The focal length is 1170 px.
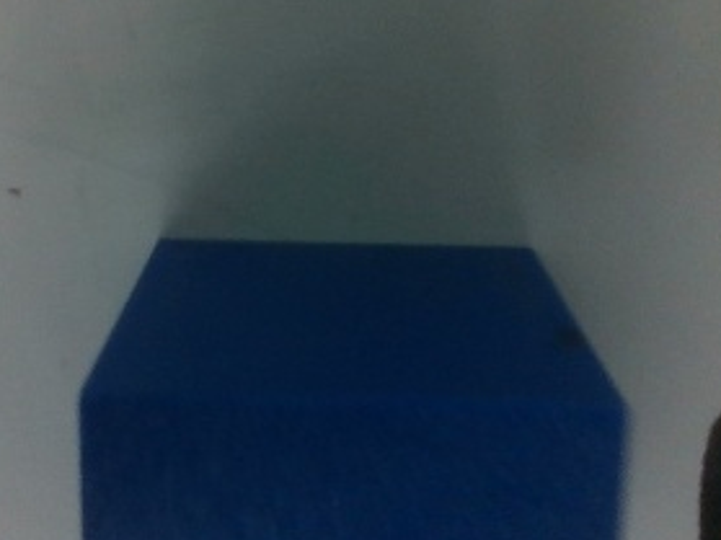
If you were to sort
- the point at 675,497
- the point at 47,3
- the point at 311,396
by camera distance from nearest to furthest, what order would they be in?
the point at 311,396
the point at 47,3
the point at 675,497

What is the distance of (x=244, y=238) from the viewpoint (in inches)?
6.19

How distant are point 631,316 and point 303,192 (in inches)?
1.88

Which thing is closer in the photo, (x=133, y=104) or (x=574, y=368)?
(x=574, y=368)

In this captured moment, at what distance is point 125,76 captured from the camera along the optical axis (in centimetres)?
15.0

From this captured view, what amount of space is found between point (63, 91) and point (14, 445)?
5.1 centimetres

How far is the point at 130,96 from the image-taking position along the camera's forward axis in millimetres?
151

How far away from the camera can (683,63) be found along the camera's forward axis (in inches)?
5.99

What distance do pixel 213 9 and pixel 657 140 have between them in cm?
6.0

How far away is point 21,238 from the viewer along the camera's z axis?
0.511 ft

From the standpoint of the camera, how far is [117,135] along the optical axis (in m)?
0.152

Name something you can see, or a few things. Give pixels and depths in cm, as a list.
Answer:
- blue cube (355, 448): 10.9 cm

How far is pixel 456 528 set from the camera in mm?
111

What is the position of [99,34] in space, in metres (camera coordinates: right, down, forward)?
(-0.034, -0.030, 0.148)

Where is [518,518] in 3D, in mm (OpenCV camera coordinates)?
(15, 23, 111)

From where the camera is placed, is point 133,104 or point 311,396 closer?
point 311,396

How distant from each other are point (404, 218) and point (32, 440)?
61 mm

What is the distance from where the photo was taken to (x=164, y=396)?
0.109 metres
